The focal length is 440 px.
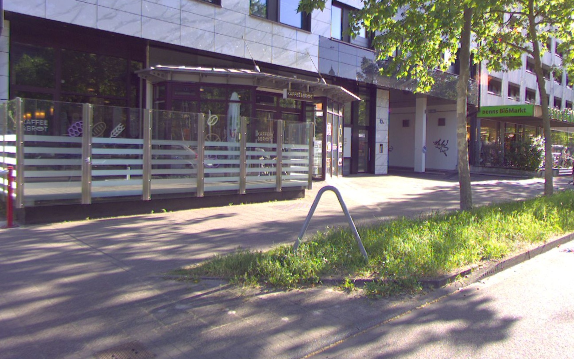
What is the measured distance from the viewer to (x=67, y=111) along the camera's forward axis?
22535 mm

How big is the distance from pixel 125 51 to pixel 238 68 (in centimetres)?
347

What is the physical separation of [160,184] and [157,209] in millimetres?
766

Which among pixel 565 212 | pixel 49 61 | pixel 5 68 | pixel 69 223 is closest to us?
pixel 69 223

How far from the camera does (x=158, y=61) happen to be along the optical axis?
14134 mm

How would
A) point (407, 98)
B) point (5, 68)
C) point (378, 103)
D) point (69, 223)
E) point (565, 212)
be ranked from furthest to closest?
point (407, 98) → point (378, 103) → point (5, 68) → point (565, 212) → point (69, 223)

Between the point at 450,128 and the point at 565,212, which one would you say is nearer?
the point at 565,212

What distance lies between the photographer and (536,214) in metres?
8.22

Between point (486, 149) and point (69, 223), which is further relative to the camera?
point (486, 149)

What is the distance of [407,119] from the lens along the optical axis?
30.4m

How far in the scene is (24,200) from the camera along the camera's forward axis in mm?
7787

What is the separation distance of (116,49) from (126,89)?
9.79 feet

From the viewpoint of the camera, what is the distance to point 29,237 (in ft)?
22.3

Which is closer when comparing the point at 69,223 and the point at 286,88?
the point at 69,223

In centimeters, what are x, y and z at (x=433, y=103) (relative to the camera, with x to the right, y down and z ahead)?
(981, -488, 2875)

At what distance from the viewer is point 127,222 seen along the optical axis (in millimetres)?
8065

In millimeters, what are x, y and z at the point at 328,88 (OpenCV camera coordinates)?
(1553, -3248, 16124)

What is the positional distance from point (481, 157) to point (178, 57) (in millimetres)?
20239

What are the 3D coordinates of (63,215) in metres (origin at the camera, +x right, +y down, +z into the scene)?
(-4.09, 0.62, 8.31)

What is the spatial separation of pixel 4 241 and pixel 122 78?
30.3 feet

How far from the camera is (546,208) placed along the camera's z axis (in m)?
8.53

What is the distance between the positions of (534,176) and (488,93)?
38.5 feet

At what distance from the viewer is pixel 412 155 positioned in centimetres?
3028
